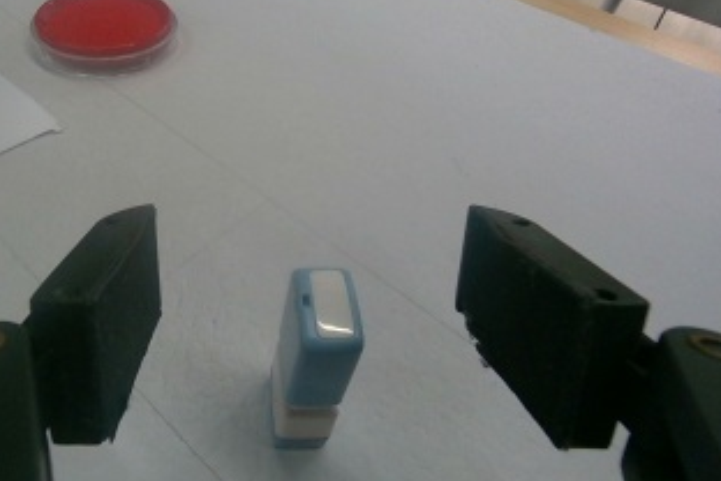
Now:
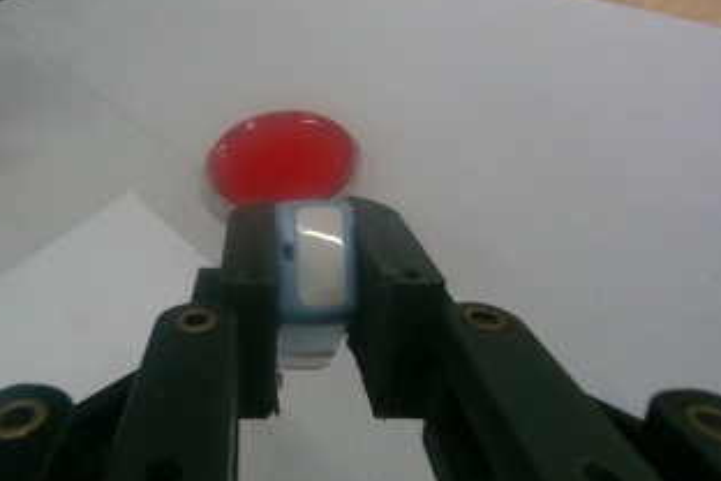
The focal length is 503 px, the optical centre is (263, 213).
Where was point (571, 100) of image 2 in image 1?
[364, 18]
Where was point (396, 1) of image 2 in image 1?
out of view
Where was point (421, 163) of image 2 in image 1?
[232, 44]
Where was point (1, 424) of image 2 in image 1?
on the gripper
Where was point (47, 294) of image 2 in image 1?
out of view
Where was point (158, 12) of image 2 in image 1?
out of view
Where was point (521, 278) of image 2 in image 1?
[287, 123]
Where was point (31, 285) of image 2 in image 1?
out of view
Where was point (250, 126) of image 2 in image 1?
out of view
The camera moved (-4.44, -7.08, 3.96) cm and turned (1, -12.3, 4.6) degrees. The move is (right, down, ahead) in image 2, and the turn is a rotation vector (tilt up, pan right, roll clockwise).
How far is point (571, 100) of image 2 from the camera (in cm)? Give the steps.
Match in image 1: (364, 18)
Lens distortion: small
Corrected for the turn = (364, 18) rotated by (-1, 12.3, -4.6) degrees = (465, 3)
Shift in x = 465 - 571 = -106 px
Pixels from centre = 465 - 263 = 202 px
Depth = (focal length · move right - pixels from centre · move ahead) / shift = (503 · (-4.44) - 202 · 3.96) / (-106) = (-2233.32 - 799.92) / (-106) = -3033.24 / (-106) = 28.6 cm
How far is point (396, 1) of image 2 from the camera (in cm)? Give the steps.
Match in image 1: out of view, so can't triangulate
Estimated depth ≈ 38.7 cm
